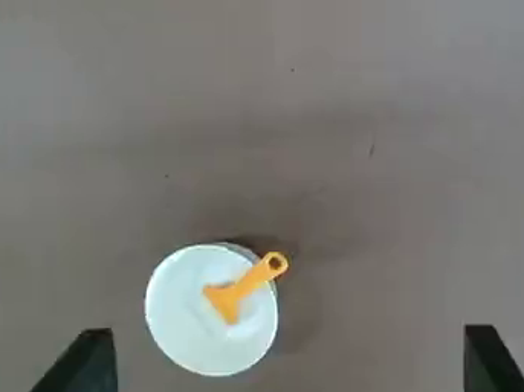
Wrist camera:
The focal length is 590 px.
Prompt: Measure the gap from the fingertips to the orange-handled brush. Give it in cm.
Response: ~37.0 centimeters

